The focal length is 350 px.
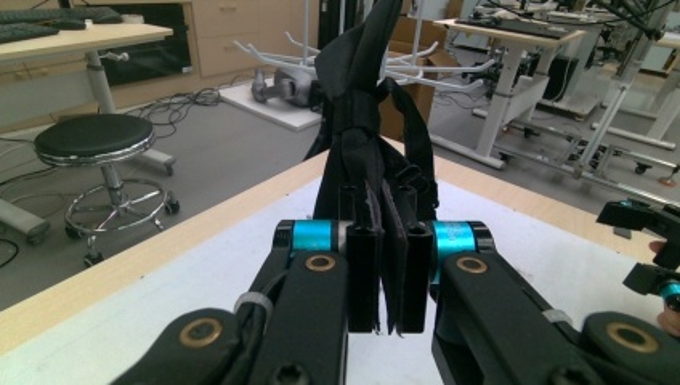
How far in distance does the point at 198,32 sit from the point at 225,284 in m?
2.605

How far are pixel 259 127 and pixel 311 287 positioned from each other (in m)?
2.230

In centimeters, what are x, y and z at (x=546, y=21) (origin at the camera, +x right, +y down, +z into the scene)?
(99.1, -82.3, 166.2)

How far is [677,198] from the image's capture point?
71.42 inches

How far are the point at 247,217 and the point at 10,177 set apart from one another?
178.2 centimetres

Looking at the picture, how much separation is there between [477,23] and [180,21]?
1899 mm

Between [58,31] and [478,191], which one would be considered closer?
[478,191]

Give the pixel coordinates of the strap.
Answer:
[369, 103]

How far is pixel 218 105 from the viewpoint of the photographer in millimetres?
2445

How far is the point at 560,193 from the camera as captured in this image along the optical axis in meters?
1.787

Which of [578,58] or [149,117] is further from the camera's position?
[578,58]

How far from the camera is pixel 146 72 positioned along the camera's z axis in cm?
231.0

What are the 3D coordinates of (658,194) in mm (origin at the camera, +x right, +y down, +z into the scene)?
(1680, 13, 1824)

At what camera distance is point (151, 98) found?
93.88 inches

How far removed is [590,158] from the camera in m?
1.787

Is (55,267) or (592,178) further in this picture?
(592,178)

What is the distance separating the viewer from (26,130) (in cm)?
192.9

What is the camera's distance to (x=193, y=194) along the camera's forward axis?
1.555 m
